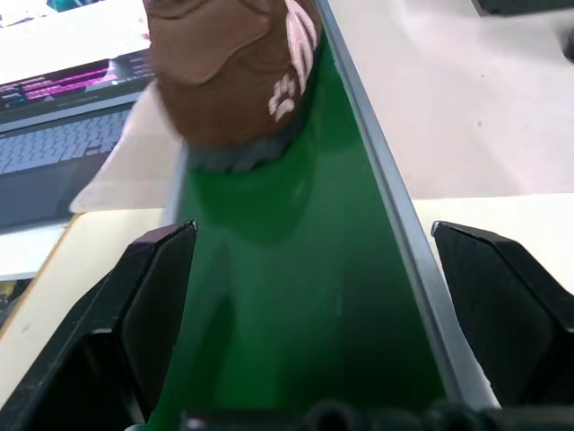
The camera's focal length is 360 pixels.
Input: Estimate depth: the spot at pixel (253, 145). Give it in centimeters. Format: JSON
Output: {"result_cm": 15.0}
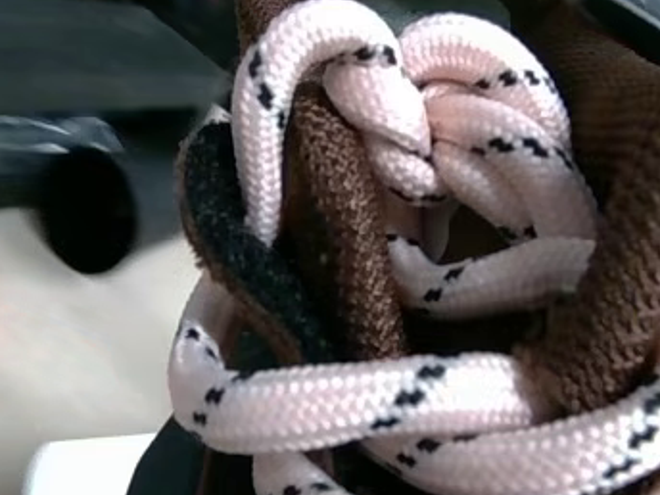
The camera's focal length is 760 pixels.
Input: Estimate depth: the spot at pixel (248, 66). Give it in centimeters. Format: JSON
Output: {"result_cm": 6.2}
